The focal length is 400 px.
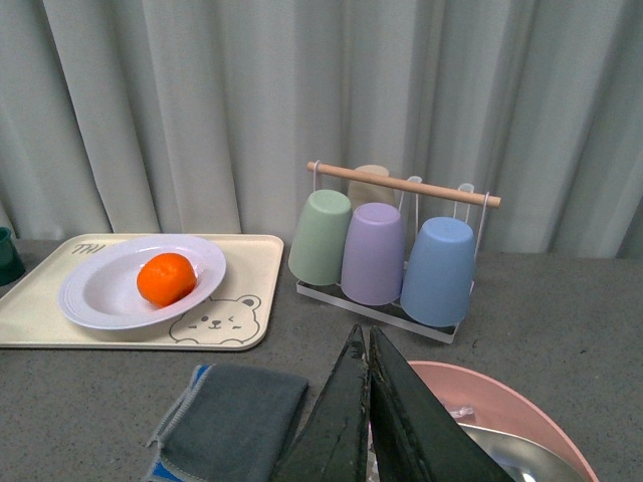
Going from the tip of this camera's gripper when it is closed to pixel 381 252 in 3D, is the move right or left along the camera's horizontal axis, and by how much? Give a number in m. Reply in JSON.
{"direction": "right", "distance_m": 0.059}

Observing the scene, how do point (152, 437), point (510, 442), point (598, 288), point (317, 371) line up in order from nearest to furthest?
1. point (510, 442)
2. point (152, 437)
3. point (317, 371)
4. point (598, 288)

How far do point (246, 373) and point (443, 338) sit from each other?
24.5cm

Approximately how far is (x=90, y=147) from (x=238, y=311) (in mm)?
346

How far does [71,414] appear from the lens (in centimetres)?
41.5

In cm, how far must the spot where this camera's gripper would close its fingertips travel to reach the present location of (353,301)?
45.7

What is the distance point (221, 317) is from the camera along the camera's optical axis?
543mm

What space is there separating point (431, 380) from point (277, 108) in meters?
0.429

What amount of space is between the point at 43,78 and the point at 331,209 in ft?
1.523

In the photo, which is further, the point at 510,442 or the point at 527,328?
the point at 527,328

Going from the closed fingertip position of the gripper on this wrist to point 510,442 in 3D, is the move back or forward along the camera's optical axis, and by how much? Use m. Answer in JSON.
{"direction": "forward", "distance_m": 0.176}

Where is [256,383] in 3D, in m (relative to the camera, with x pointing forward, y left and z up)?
(0.425, 0.069, -0.146)

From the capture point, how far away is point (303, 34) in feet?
1.724

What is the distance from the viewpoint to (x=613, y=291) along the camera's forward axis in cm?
59.9

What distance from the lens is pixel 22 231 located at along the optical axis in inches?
29.44

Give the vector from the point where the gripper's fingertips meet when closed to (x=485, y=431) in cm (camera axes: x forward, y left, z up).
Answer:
(18.4, -11.0, -11.0)

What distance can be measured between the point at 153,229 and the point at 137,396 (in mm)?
366

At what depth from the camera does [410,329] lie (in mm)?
521

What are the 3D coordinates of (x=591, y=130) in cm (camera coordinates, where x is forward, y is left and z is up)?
(61.0, -41.5, 17.9)

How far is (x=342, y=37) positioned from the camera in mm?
554

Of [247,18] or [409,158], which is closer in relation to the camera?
[247,18]

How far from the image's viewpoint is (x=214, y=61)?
561 mm

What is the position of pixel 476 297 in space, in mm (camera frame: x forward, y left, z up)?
(588, -228, -76)

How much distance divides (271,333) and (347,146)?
32.1 cm

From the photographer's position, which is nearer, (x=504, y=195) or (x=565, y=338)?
(x=565, y=338)

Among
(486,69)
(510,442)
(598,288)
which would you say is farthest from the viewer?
(598,288)

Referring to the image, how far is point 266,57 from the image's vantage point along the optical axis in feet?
1.803
